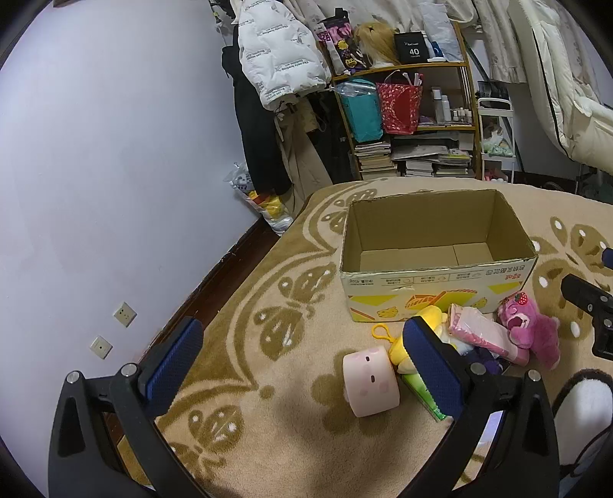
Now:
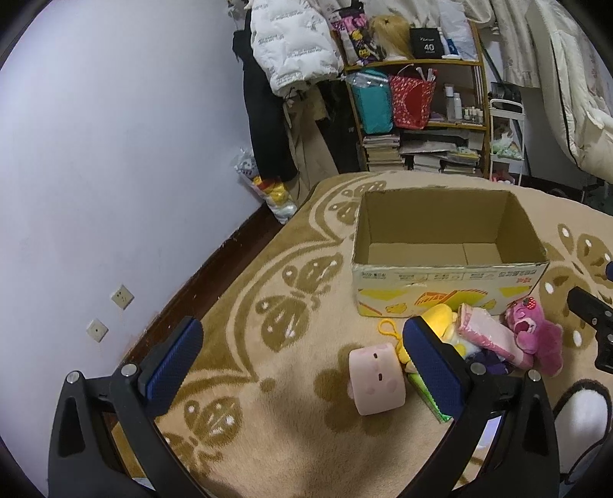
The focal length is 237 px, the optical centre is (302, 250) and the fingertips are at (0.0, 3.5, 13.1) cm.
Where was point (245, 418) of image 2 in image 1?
[246, 424]
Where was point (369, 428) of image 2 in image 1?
[367, 429]
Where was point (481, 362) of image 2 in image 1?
[479, 361]
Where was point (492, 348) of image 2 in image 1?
[484, 345]
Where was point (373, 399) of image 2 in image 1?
[367, 400]
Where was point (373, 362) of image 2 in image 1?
[365, 365]
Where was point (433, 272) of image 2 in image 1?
[418, 275]
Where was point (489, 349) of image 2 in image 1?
[481, 347]
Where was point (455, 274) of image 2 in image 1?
[441, 276]
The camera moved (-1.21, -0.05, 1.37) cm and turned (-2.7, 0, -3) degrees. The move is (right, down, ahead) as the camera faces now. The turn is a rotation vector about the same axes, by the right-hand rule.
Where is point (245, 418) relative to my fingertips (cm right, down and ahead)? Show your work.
Same point in image 1: (246, 424)
Lens distortion: too large to triangulate
Depth ≈ 23.5 cm
Right of the camera ≈ -7.2 cm
Down from the camera ≈ 21.1 cm
From the fingertips = (right, down, depth) - fingertips = (-7.2, 21.1, 23.5) - (0.0, 3.5, 13.1) = (-7.2, 17.6, 10.4) cm
Between the fingers? no
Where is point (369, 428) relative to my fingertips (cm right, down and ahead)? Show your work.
Same point in image 1: (367, 429)
Lens distortion: too large to triangulate
Depth ≈ 19.7 cm
Right of the camera ≈ 7.3 cm
Down from the camera ≈ 19.6 cm
From the fingertips = (right, down, depth) - fingertips = (7.3, 19.6, 19.7) - (0.0, 3.5, 13.1) = (7.3, 16.1, 6.6) cm
Between the fingers? no
